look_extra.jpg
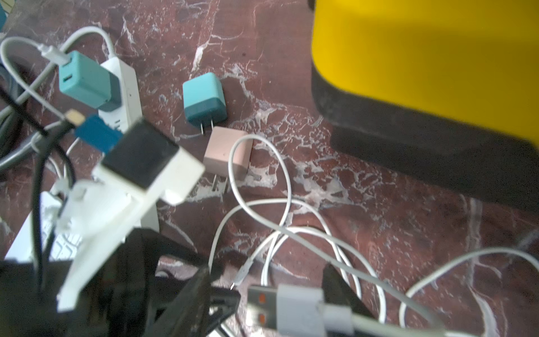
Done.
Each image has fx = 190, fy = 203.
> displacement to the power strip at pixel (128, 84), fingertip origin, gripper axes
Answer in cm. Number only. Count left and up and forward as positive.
(18.0, 6.6, 20.1)
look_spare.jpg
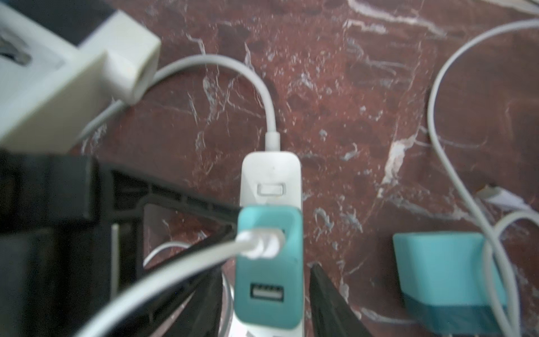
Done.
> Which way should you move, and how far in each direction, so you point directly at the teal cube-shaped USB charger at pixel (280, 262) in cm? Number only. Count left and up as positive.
(-0.6, 1.6)
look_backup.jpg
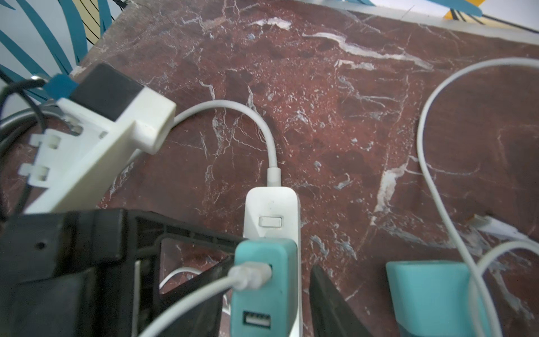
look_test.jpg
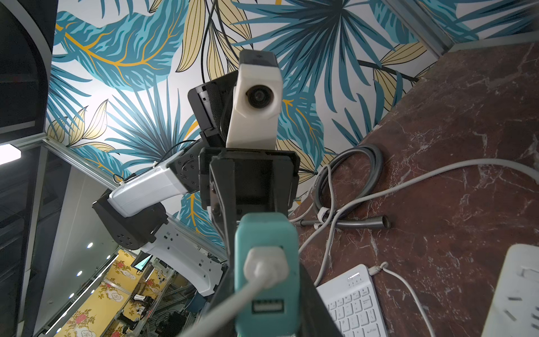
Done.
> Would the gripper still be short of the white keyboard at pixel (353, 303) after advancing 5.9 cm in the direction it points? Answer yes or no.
yes
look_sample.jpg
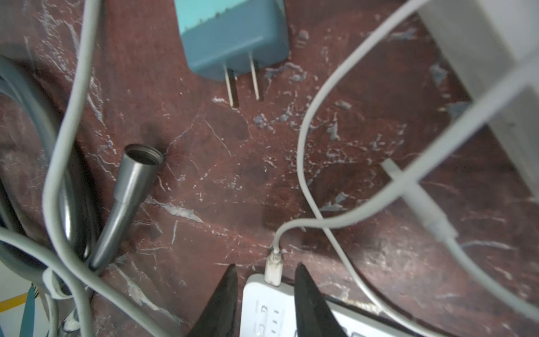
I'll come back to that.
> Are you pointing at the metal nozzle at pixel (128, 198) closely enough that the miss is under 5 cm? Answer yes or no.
no
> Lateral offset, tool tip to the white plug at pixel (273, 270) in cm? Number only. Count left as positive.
-0.4
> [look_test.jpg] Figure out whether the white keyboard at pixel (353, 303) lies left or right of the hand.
right
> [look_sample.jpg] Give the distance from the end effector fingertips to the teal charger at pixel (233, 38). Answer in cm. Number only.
9.9
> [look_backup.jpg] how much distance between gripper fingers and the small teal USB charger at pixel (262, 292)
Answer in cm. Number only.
0.8
